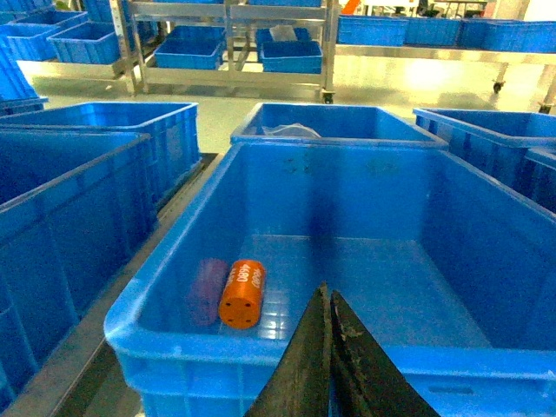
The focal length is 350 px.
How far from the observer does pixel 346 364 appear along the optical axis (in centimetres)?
7.1

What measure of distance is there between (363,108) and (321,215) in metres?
0.520

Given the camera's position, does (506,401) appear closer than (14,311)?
Yes

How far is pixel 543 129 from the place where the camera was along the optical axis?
3.085ft

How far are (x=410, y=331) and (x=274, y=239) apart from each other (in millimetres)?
259

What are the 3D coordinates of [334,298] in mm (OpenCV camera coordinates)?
(13, 22, 93)

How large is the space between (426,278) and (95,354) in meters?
0.426

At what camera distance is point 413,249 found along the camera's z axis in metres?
0.572

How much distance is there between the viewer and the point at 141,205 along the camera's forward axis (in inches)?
21.69

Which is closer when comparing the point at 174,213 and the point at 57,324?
the point at 57,324

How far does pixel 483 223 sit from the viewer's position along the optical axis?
40.8cm

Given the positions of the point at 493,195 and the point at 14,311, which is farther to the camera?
the point at 493,195

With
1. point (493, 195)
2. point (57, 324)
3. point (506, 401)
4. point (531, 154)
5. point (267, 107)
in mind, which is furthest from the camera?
point (267, 107)

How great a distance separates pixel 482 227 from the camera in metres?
0.410

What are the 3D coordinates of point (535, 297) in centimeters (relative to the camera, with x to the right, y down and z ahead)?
(23.1, 7.5, 31.7)

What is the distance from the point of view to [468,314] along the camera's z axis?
1.403 ft

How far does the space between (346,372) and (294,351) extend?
1.1 centimetres

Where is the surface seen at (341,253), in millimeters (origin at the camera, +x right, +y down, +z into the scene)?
(92, 60, 558)

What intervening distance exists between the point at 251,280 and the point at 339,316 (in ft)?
1.063

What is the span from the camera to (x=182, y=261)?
250 mm

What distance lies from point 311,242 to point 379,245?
0.113m

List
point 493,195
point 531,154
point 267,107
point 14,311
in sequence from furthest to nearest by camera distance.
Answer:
point 267,107 > point 531,154 > point 493,195 > point 14,311

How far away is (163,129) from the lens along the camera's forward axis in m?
0.728
